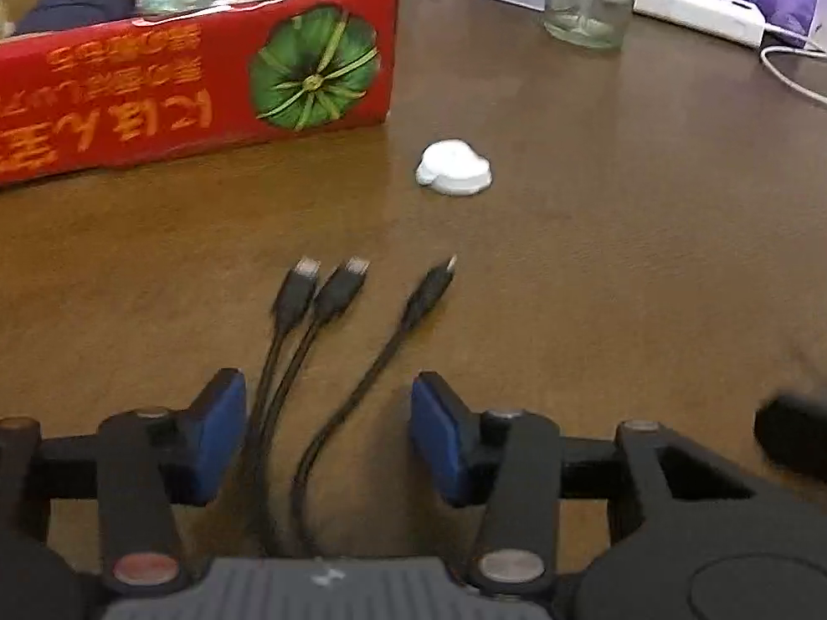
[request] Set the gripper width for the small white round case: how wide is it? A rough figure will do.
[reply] Close to 0.03 meters.
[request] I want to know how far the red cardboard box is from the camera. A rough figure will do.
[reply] Somewhere near 0.23 meters.
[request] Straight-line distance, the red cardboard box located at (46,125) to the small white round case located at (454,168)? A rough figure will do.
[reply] Best guess: 0.17 meters.
